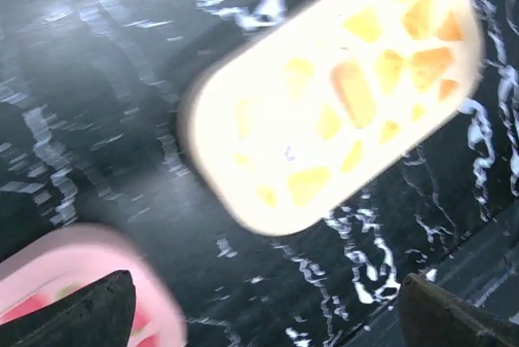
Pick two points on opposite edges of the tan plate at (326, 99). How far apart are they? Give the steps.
Real size ≈ 10.3 cm
Opposite edges: (291, 19), (393, 162)
Apparent size = √((393 − 291)² + (162 − 19)²) = 176 px
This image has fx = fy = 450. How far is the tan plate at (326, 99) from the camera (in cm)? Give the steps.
Depth = focal length × real size ÷ apparent size = 450 × 10.3 ÷ 176 = 26.3 cm
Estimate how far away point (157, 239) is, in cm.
28.2
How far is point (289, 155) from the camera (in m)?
0.25
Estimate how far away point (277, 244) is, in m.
0.32
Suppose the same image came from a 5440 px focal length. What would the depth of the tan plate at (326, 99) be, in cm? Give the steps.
Depth = focal length × real size ÷ apparent size = 5440 × 10.3 ÷ 176 = 318.4 cm
